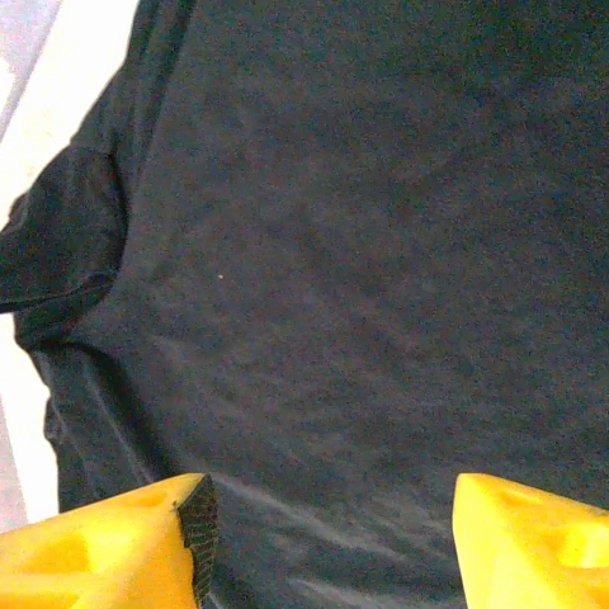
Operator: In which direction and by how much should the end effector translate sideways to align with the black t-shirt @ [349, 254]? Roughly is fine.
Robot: right by 8 mm
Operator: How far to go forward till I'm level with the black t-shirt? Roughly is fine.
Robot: 151 mm
